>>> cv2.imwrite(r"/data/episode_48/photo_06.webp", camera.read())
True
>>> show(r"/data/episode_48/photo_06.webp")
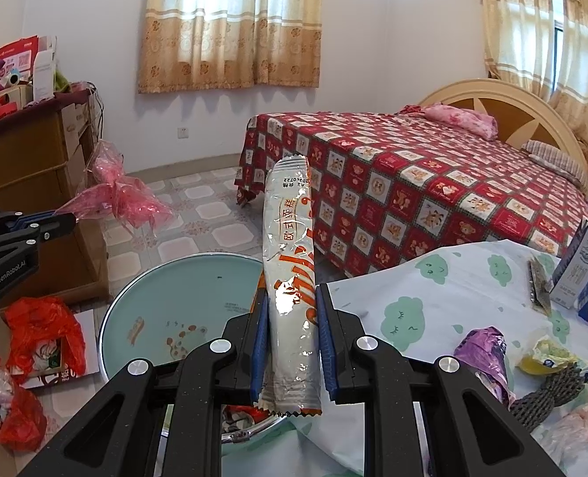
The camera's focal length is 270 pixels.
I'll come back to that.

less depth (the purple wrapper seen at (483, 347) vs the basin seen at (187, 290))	the purple wrapper
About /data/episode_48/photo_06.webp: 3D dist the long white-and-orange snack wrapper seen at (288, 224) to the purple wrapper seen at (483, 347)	194 millimetres
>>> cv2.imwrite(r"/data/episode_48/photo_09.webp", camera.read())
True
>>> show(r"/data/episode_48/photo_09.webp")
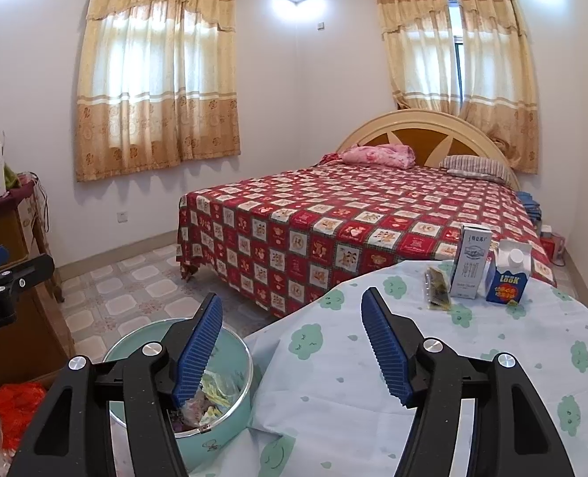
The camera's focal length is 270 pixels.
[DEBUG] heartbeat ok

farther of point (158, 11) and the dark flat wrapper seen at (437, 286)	point (158, 11)
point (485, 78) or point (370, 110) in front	point (485, 78)
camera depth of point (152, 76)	1657 millimetres
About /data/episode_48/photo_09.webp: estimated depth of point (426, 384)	63 millimetres
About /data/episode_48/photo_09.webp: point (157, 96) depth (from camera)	1753 millimetres
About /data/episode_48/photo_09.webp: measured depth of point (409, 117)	2288 millimetres
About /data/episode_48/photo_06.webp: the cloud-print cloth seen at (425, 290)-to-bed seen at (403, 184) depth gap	405 millimetres
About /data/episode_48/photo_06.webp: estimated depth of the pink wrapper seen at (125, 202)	143 millimetres
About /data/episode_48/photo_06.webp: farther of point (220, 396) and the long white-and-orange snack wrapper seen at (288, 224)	the long white-and-orange snack wrapper seen at (288, 224)
